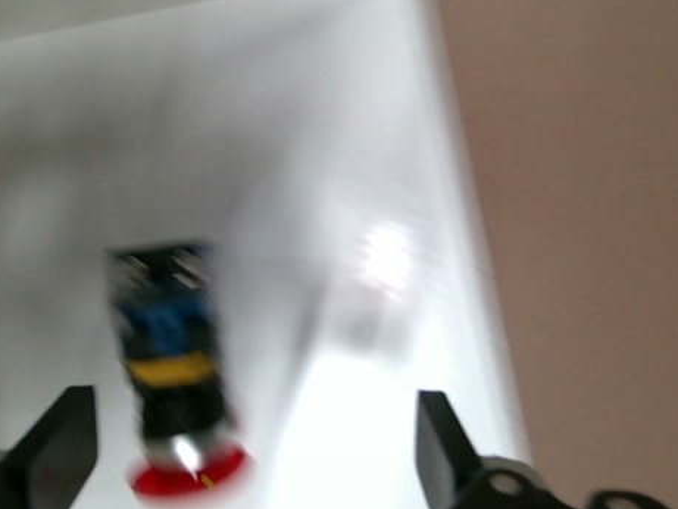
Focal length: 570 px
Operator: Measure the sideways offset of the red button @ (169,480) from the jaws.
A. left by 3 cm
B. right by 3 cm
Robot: A. left by 3 cm
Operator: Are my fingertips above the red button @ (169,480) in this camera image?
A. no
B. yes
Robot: B. yes
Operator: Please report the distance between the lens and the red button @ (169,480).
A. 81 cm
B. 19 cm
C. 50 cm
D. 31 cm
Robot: B. 19 cm
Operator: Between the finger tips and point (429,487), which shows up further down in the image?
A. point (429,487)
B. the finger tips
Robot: A. point (429,487)
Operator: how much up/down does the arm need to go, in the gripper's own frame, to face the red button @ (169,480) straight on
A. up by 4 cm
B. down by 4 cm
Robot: B. down by 4 cm
